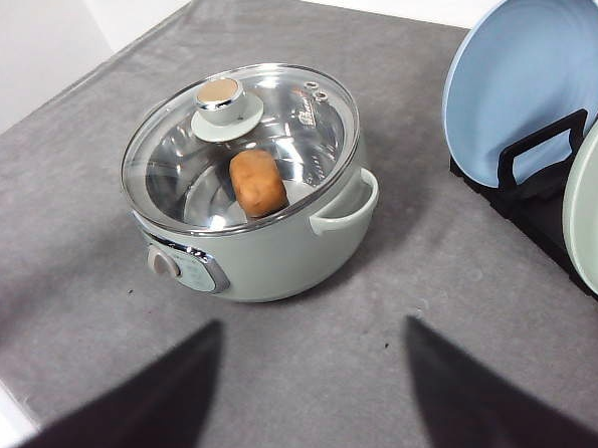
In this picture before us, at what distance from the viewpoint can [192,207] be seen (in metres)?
0.530

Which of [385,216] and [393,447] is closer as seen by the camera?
[393,447]

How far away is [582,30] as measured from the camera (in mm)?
449

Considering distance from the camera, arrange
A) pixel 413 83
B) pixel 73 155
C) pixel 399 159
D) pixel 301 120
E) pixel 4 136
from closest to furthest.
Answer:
pixel 301 120 → pixel 399 159 → pixel 413 83 → pixel 73 155 → pixel 4 136

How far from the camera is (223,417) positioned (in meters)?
0.416

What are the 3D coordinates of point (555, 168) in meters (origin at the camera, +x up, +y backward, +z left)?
(0.061, -0.489, -0.279)

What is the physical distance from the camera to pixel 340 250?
0.436 meters

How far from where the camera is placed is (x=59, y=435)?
0.073m

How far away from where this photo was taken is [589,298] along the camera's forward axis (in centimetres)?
41.9

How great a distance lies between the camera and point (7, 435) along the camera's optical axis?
1.498ft

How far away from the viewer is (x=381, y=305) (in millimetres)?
455

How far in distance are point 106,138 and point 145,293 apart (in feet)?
1.089

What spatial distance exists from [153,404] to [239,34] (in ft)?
2.887

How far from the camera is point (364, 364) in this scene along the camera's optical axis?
41.9cm

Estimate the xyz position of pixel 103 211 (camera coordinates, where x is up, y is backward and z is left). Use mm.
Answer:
(17, -635, 269)

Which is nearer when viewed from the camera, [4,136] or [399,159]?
[399,159]

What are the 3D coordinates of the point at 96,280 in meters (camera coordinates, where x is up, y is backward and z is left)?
(-0.068, -0.558, 0.243)

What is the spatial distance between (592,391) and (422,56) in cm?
52.2

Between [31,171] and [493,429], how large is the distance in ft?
2.628

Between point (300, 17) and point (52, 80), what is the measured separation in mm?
979

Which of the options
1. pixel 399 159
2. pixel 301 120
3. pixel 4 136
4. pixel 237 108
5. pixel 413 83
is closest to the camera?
pixel 237 108

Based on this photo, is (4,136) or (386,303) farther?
(4,136)

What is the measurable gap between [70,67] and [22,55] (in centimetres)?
14.5
